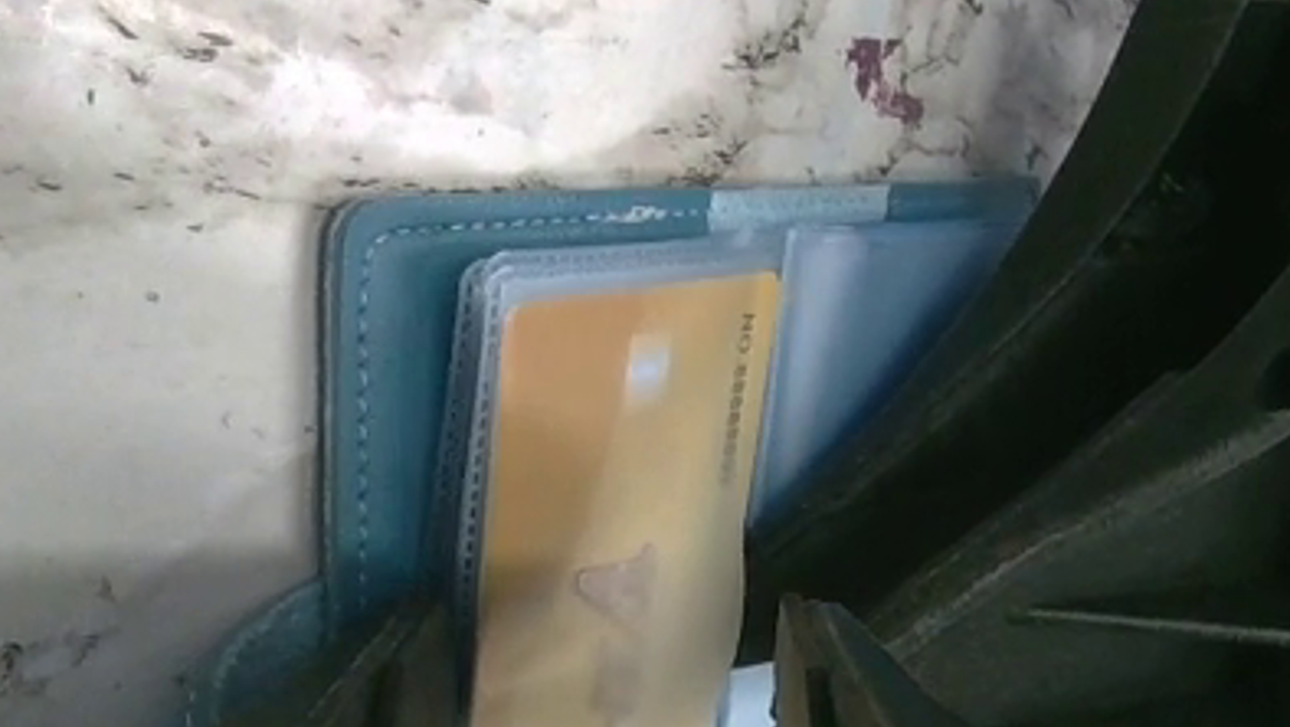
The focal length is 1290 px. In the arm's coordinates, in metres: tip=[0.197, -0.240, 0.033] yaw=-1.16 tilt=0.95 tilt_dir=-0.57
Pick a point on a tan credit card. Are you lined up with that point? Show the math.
Tan credit card: pixel (626, 437)
Going straight down, the gripper lands at: (527, 592)
Error right in the picture ≈ 0.018 m
Error up in the picture ≈ 0.015 m
Picture right, in the arm's axes = (cos(yaw), sin(yaw)) = (cos(-1.16), sin(-1.16)) = (0.399, -0.917)
Picture up, in the arm's axes = (-sin(yaw), cos(yaw)) = (0.917, 0.399)
Move = error right × picture right + error up × picture up = 0.018 × (0.399, -0.917) + 0.015 × (0.917, 0.399) = (0.021, -0.011) m
Goal = tip + move = (0.197, -0.240) + (0.021, -0.011) = (0.218, -0.251) m
Distance to move = √(0.021² + (-0.011)²) = 0.024 m
Lined up (within 0.02 m)? 0.024 ≥ 0.02, so no
